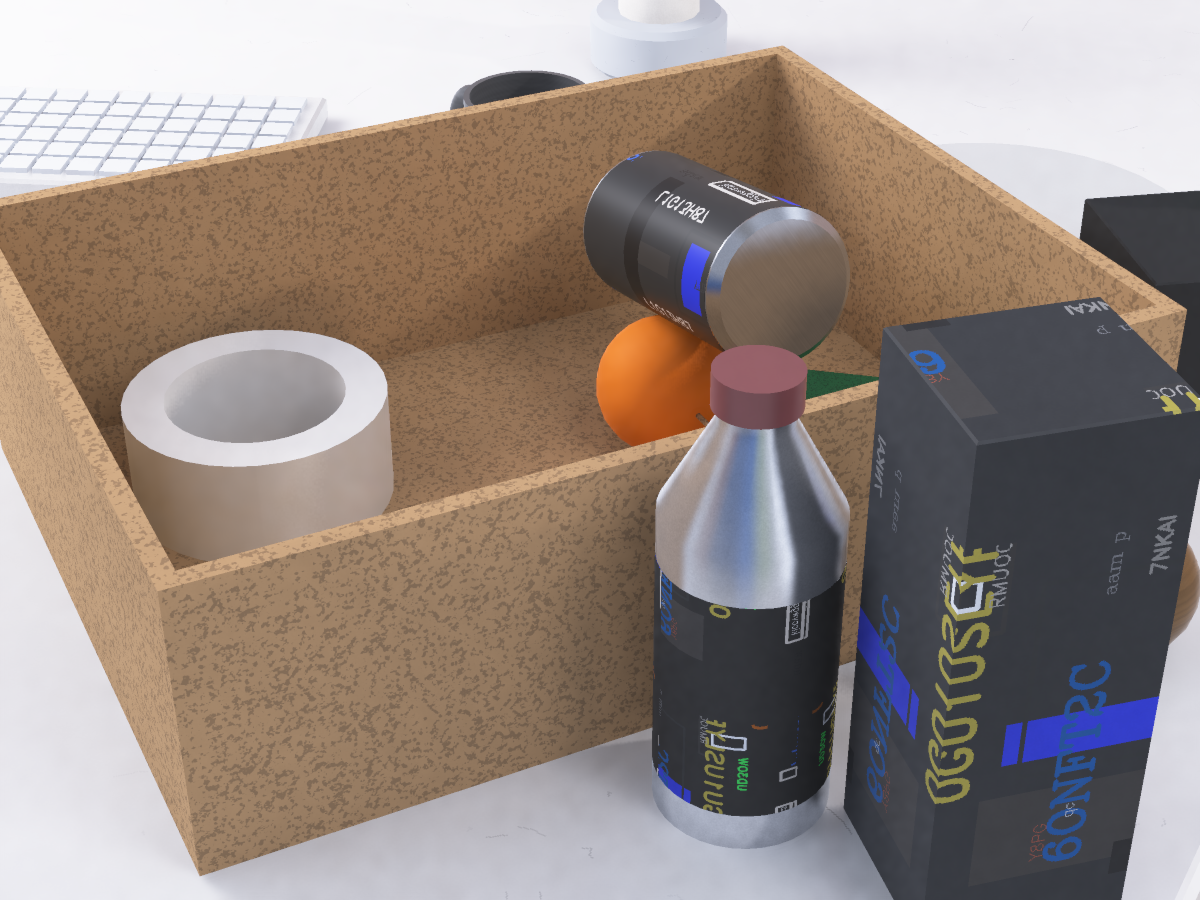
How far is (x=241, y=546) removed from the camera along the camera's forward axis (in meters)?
0.83

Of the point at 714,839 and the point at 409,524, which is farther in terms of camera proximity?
the point at 714,839

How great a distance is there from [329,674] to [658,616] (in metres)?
0.11

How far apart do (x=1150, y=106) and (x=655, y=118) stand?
1.325 feet

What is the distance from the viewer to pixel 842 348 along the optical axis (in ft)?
3.24

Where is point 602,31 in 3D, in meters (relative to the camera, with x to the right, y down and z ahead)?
(0.002, -0.258, 1.264)

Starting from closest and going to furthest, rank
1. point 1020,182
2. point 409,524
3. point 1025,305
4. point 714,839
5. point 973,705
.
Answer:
point 973,705 → point 409,524 → point 714,839 → point 1025,305 → point 1020,182

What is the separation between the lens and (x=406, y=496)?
0.88 m

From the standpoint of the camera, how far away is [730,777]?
0.69 meters

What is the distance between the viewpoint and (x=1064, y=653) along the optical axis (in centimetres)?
61.2

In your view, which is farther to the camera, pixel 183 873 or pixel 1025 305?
pixel 1025 305

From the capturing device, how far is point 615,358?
88.1cm

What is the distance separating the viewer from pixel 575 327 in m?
1.01

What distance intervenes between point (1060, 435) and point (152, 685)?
312 mm

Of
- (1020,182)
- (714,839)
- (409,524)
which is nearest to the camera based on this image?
(409,524)

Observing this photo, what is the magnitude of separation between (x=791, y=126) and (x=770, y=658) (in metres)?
0.41

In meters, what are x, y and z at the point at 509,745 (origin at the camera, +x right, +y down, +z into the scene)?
(-0.032, 0.105, 0.729)

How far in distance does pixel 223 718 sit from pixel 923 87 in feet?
2.46

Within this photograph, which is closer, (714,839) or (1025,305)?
(714,839)

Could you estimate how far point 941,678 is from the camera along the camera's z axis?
0.61m

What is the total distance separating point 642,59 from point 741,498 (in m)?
0.67

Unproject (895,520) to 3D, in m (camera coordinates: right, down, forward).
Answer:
(0.091, 0.022, 0.629)

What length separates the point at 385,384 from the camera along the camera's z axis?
867 millimetres
